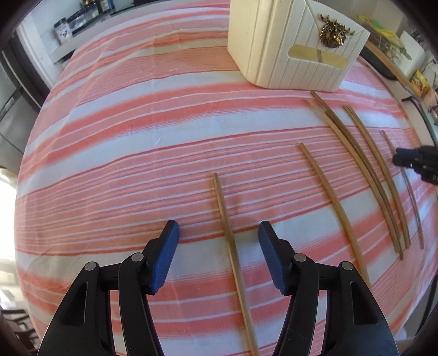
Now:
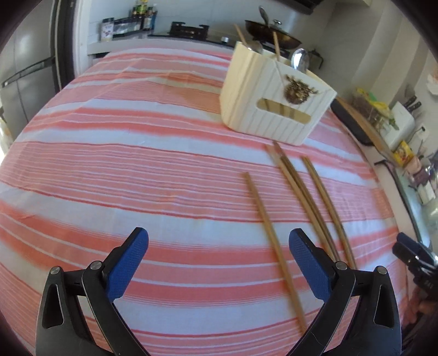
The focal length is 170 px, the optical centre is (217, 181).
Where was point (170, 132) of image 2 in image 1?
[188, 114]
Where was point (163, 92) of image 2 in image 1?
[157, 64]
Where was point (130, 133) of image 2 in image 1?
[137, 134]
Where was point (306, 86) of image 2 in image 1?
[343, 27]
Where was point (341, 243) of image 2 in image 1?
[394, 202]
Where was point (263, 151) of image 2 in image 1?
[306, 108]
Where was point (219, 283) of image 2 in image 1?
hidden
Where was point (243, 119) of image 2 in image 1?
[274, 72]
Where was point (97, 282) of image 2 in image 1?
on the gripper
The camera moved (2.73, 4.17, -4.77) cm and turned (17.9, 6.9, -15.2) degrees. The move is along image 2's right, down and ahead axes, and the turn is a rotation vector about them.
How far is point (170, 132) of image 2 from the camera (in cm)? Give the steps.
In image 1: (188, 114)
Lens distortion: too large to triangulate
Estimated depth ≈ 21.4 cm
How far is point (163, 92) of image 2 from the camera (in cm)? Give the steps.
In image 1: (157, 64)
Lens distortion: too large to triangulate
Estimated depth ≈ 27.3 cm
